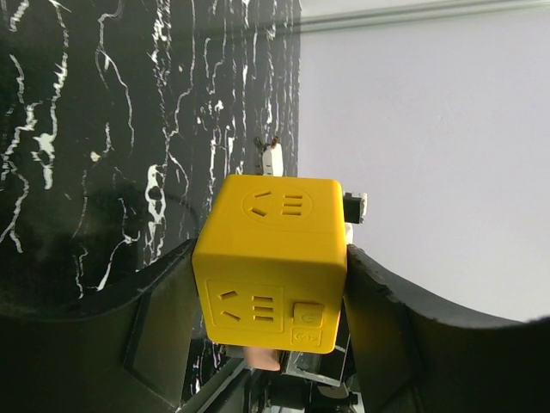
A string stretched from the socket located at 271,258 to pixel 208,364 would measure 26.9 cm.
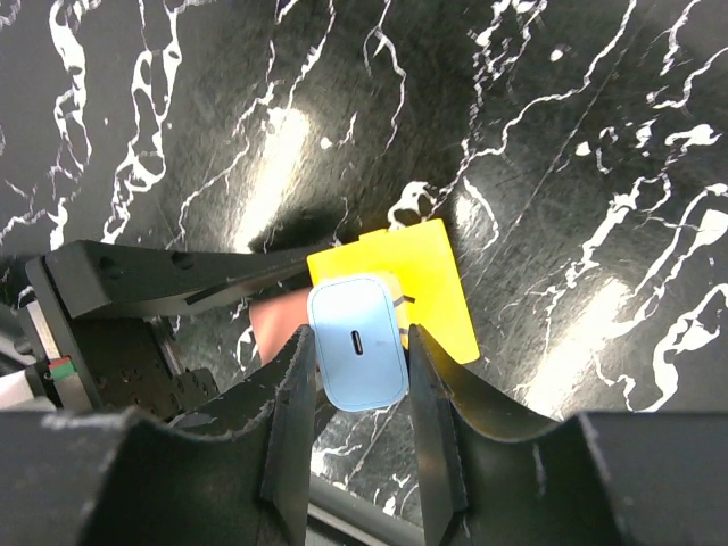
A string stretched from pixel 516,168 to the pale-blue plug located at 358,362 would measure 15.2 cm.
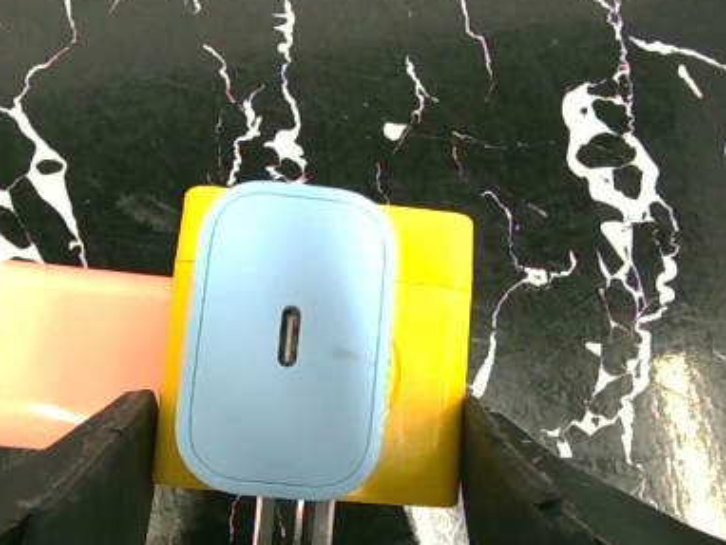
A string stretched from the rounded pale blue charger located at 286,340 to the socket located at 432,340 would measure 3.4 cm.
